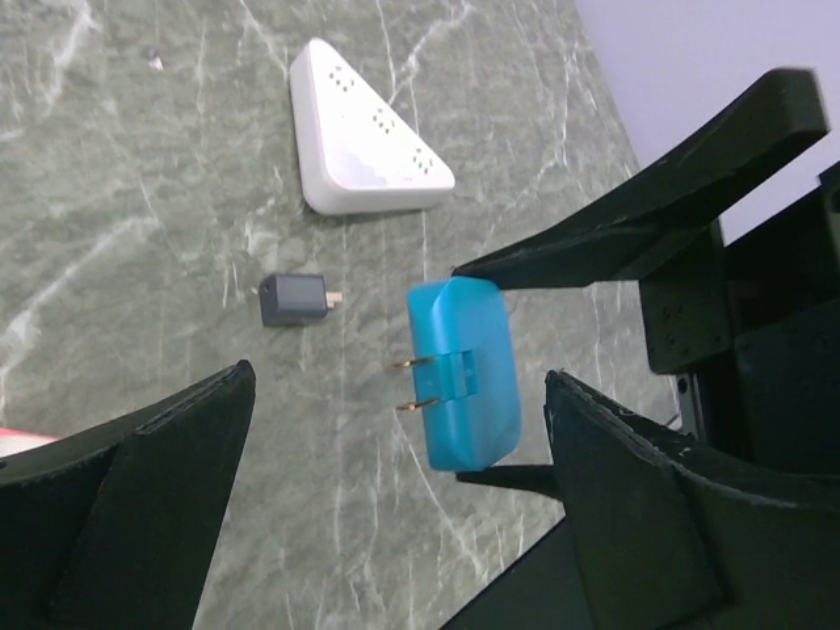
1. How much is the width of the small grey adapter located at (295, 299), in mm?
33 mm
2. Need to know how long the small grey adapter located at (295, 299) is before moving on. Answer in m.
0.050 m
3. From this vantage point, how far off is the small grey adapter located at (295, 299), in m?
0.312 m
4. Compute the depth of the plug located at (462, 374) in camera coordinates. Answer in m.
0.164 m
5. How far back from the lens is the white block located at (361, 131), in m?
0.361 m
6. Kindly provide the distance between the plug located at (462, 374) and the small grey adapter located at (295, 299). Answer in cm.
17.4 cm
